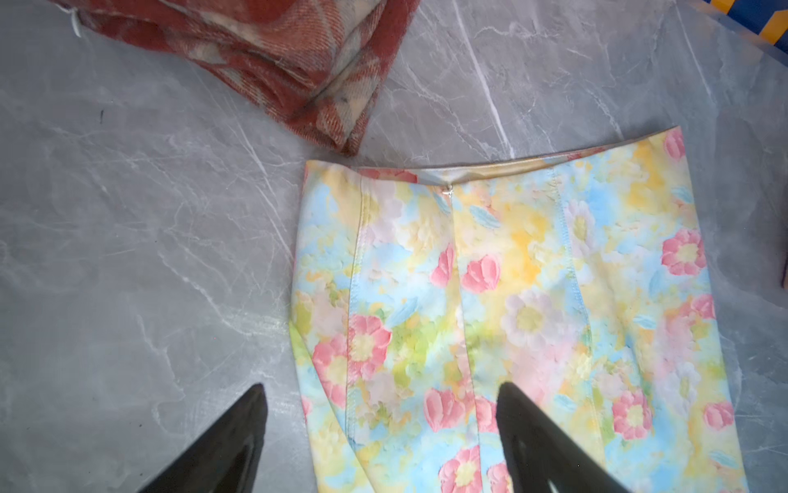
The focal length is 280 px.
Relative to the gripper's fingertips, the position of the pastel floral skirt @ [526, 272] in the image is higher.
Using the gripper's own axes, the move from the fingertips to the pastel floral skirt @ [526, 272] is 5.1 inches to the right, 1.8 inches down and 5.7 inches forward.
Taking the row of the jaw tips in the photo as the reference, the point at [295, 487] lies below it.
